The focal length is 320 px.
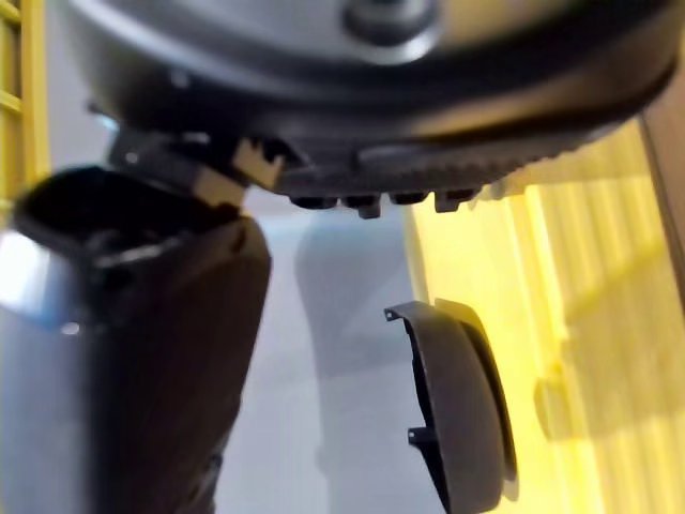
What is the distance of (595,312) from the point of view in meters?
0.098

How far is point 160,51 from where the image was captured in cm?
4.3

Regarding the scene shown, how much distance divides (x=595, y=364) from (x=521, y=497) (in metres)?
0.110

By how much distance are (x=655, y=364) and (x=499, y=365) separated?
7.2 centimetres

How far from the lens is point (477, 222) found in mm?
154

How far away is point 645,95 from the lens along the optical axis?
53 mm

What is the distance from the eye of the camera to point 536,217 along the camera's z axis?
0.340ft

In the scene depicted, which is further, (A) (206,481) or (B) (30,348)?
(A) (206,481)

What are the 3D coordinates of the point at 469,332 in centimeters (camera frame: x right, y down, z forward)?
(7.4, 4.3, 20.3)

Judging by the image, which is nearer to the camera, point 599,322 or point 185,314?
point 185,314

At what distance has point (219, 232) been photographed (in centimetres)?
5.2

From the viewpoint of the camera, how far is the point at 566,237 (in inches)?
3.92

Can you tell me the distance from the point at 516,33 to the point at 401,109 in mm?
17

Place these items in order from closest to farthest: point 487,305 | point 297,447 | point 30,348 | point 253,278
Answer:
1. point 30,348
2. point 253,278
3. point 487,305
4. point 297,447

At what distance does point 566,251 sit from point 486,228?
1.79 inches

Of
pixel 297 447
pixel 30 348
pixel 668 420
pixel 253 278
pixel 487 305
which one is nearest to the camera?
pixel 30 348

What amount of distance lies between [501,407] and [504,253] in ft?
0.314

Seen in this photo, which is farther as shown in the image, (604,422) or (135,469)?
(604,422)

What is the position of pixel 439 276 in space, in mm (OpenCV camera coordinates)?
(70, 10, 255)

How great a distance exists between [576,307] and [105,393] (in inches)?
4.55

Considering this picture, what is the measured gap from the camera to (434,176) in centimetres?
6.7

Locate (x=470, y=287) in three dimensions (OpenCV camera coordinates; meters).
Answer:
(0.069, 0.014, 0.186)

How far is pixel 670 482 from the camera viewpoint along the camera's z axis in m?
0.093
